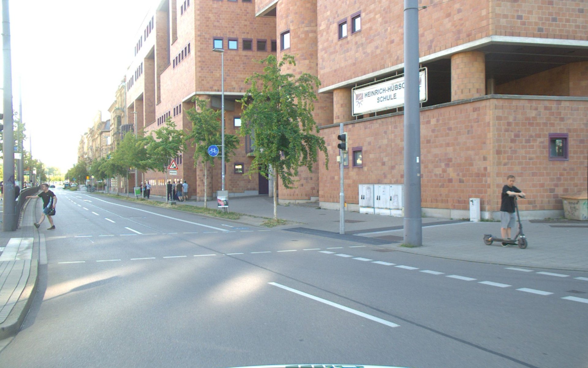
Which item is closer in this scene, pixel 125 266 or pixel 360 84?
pixel 125 266

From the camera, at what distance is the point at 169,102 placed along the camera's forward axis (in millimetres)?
49363

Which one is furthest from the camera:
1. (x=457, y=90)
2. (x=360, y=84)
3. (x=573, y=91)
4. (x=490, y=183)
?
(x=360, y=84)

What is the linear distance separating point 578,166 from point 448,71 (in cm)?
686

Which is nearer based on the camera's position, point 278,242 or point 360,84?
point 278,242

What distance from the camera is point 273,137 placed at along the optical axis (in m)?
19.6

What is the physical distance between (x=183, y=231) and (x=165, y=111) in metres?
34.1

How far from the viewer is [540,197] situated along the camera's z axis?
18.8 m

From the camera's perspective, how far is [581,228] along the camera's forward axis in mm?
15981

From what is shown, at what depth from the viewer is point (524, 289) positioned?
783 cm

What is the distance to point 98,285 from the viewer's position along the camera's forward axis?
8.21m

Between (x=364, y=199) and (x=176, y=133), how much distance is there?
27.4 meters

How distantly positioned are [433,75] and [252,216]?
1188 cm

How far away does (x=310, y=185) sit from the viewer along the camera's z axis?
103 feet

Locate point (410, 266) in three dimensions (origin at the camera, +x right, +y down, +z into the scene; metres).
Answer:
(2.33, 1.70, 10.32)

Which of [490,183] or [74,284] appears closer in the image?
[74,284]

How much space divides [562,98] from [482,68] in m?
3.17

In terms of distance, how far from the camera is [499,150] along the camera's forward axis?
18422 millimetres

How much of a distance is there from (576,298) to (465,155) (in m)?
12.9

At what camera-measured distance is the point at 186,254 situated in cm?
1215

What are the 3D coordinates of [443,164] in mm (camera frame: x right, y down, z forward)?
(6010, -658, 20477)

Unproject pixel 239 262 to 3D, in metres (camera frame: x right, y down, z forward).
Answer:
(-1.33, 1.72, 11.04)

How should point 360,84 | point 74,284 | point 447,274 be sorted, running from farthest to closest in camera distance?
1. point 360,84
2. point 447,274
3. point 74,284
